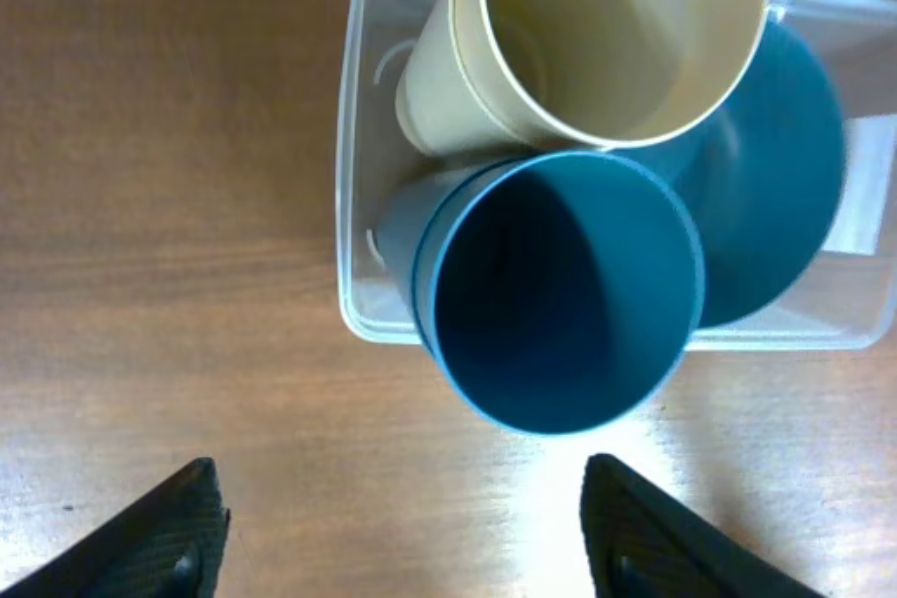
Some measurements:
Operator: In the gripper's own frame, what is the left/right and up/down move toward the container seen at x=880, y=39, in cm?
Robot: 25.9 centimeters right; 5.9 centimeters up.
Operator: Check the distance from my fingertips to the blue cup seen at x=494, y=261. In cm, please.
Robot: 25.5 centimeters.
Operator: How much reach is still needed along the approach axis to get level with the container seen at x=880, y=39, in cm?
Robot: 26.5 centimeters.
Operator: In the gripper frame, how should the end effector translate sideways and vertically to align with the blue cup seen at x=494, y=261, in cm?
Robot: 5.2 centimeters right; 6.4 centimeters down.
